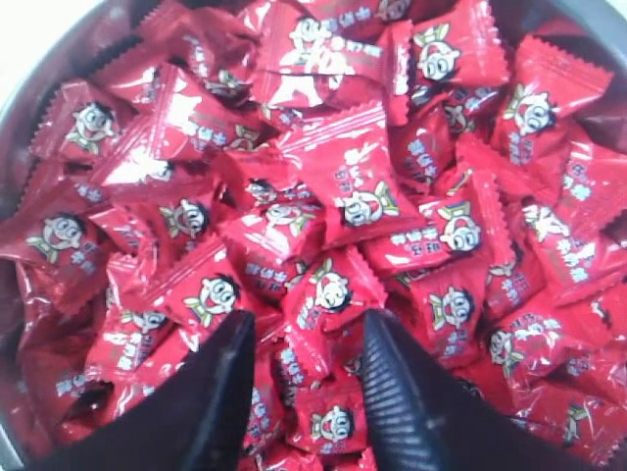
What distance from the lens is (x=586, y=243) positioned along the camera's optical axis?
15.3cm

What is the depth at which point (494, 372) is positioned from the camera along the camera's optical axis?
0.531 ft

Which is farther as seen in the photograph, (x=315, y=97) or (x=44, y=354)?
(x=44, y=354)

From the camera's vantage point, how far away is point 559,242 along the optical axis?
6.17 inches

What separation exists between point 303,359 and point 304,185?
5.7 centimetres

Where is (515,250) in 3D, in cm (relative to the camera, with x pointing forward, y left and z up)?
(16.0, -6.7, -1.2)

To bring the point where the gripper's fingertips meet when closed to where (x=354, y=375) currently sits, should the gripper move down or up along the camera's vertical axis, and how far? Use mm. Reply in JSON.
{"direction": "down", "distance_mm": 24}

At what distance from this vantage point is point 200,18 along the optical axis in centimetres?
14.1

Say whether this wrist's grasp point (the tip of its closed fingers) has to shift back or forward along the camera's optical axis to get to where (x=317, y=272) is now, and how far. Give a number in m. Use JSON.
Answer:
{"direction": "forward", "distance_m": 0.031}

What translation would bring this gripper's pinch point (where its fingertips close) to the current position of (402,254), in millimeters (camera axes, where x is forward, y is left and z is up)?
(29, -28, 20)

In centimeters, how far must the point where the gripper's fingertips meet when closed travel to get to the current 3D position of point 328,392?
5.2

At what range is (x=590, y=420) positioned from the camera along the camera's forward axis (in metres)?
0.156

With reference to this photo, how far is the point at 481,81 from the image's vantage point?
0.447 feet

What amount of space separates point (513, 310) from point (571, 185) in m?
0.046

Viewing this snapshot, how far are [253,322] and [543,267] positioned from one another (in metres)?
0.105

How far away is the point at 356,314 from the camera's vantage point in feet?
0.478

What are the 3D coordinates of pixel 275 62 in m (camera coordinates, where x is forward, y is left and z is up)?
(0.144, 0.011, 0.045)

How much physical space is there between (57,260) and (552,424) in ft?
0.547

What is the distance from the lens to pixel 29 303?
16.7 cm

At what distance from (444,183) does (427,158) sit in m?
0.011

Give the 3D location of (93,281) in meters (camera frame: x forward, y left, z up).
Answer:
(0.168, 0.075, -0.023)

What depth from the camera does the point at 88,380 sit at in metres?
0.169

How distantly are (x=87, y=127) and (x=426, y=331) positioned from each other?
0.126 meters

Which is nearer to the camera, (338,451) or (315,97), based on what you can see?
(315,97)
